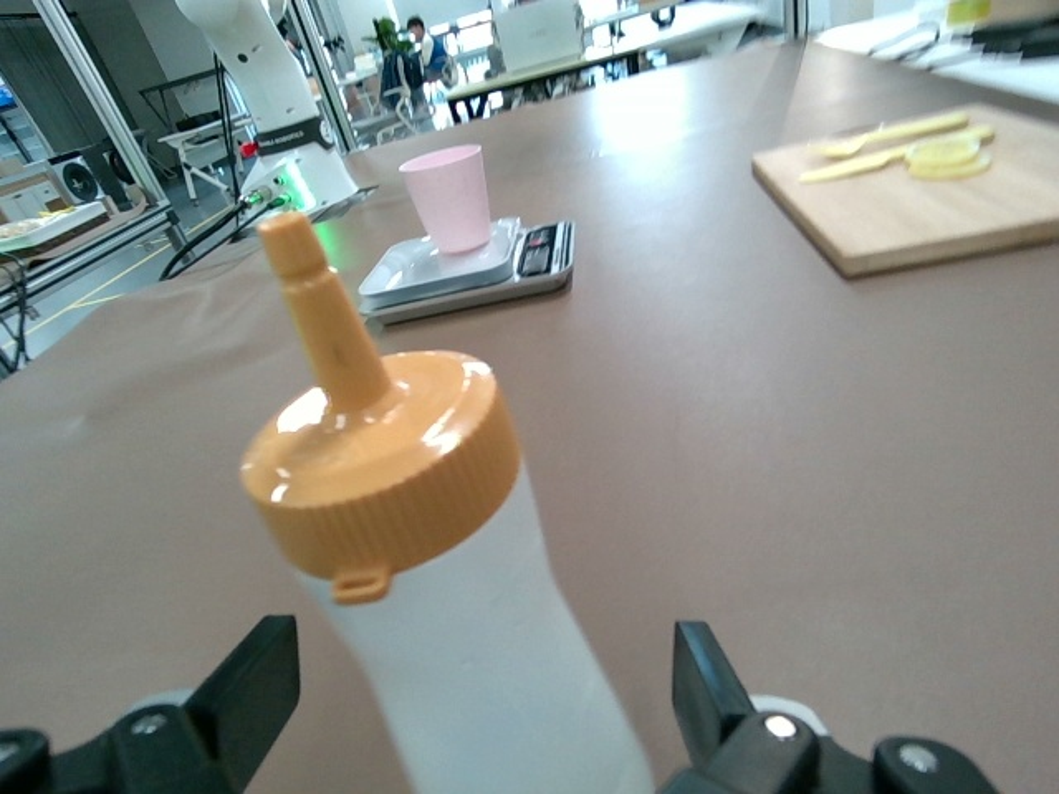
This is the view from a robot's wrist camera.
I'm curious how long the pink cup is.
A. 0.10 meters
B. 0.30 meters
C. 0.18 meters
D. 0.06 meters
A

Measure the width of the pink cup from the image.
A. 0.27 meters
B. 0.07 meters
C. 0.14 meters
B

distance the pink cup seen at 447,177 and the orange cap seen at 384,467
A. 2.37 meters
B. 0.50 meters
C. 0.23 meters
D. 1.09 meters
B

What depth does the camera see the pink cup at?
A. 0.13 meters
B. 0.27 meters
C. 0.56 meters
C

